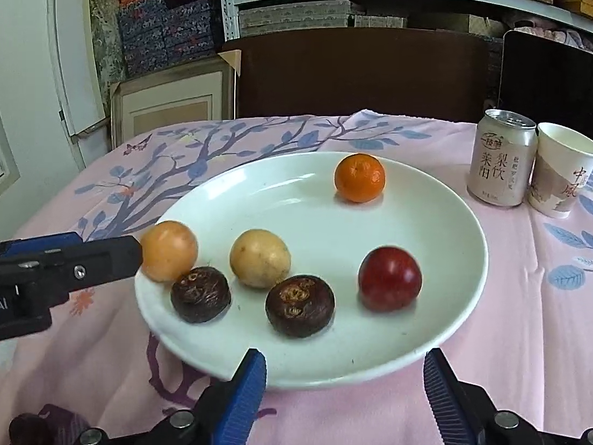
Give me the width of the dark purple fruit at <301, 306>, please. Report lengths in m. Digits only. 0.040
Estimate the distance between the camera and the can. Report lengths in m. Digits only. 0.263
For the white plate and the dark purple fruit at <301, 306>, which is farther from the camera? white plate
